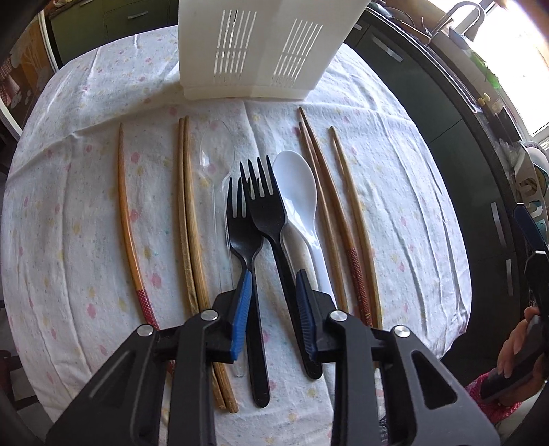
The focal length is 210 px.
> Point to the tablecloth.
(394, 178)
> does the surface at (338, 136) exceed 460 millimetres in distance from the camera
nope
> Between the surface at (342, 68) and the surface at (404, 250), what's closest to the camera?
surface at (404, 250)
